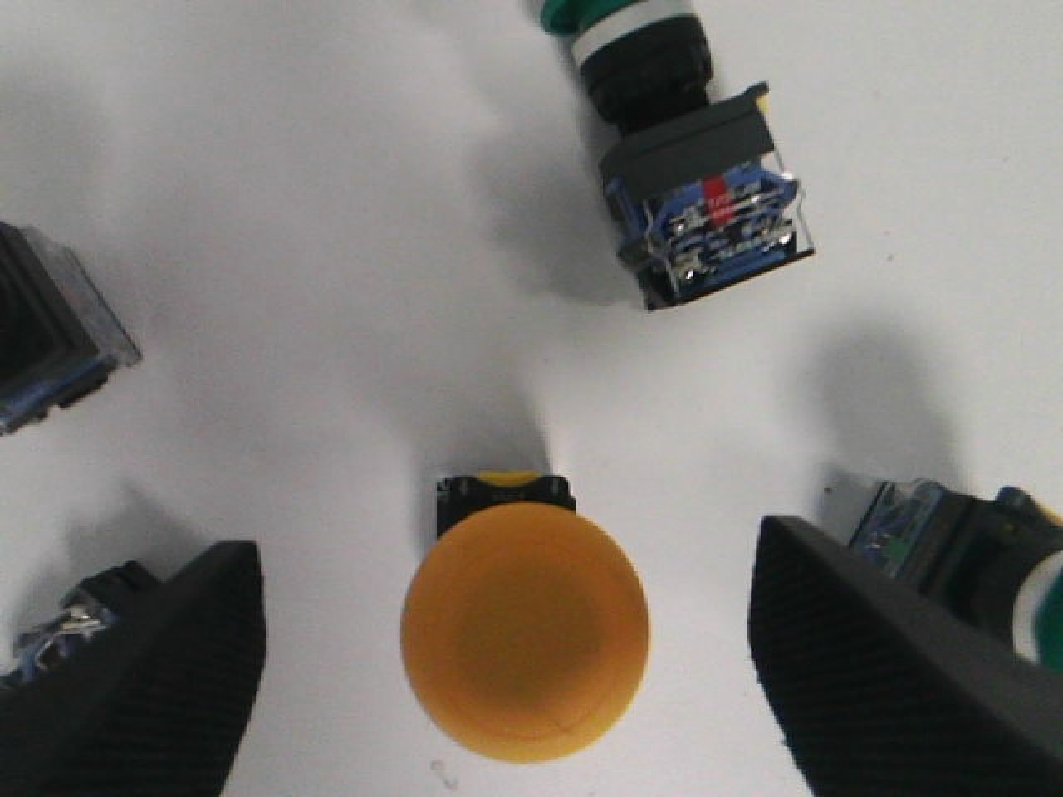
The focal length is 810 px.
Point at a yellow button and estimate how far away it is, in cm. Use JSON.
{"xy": [524, 635], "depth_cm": 12.8}
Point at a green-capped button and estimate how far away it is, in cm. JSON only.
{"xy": [690, 166], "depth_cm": 18.5}
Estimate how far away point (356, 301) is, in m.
0.207
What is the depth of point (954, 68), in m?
0.222
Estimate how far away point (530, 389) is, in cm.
21.0
